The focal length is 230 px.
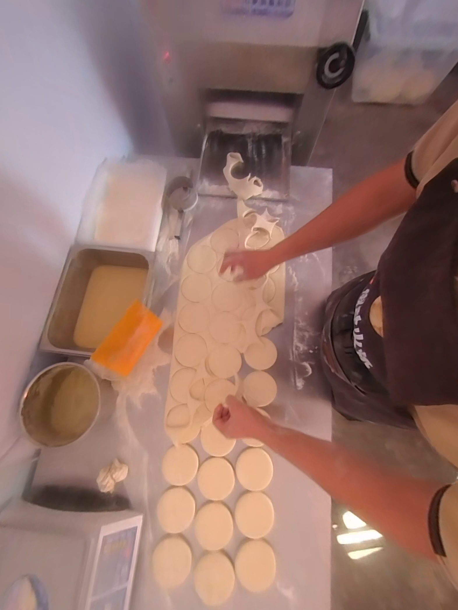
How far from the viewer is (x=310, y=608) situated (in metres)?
0.554

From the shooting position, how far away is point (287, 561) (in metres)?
0.584

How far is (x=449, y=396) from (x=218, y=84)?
99.2 centimetres

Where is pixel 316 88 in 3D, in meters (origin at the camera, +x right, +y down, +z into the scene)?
(0.276, -0.684, 0.738)

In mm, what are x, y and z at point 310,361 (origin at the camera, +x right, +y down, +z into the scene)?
(243, 171, 702)

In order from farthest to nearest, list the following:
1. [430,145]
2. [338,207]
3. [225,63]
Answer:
[225,63] → [338,207] → [430,145]

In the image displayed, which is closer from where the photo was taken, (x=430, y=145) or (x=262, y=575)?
(x=430, y=145)

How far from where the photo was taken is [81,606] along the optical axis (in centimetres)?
50.6

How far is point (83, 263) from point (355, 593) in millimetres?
2152

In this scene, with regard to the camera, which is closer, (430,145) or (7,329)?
(430,145)

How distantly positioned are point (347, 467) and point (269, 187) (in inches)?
33.31

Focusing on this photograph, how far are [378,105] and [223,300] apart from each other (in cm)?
240.8

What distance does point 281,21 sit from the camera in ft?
1.995

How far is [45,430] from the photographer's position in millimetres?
606

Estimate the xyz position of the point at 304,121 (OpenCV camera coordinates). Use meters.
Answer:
(0.268, -0.652, 0.832)

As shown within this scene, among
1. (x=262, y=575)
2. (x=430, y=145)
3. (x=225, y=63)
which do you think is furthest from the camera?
(x=225, y=63)

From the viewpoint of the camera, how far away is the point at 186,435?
64.6 centimetres

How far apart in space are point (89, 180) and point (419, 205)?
1421 millimetres

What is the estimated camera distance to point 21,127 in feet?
3.007

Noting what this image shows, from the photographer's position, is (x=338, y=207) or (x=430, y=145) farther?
(x=338, y=207)

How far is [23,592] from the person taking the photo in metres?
0.494

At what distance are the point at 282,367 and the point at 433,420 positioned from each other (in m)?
0.872

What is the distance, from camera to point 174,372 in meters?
0.693
